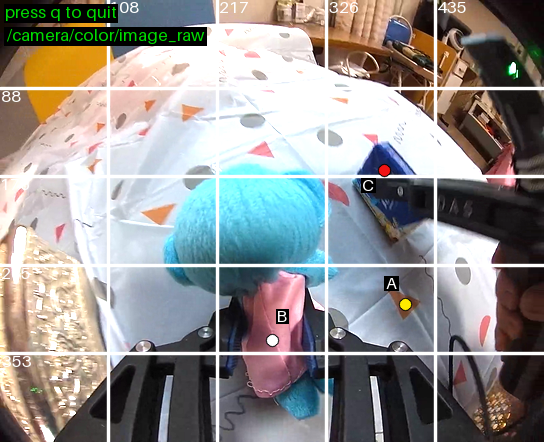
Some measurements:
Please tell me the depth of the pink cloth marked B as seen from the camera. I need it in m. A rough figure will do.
0.08m
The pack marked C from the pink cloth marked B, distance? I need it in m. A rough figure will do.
0.15m
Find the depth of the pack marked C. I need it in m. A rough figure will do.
0.15m
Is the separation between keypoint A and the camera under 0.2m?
yes
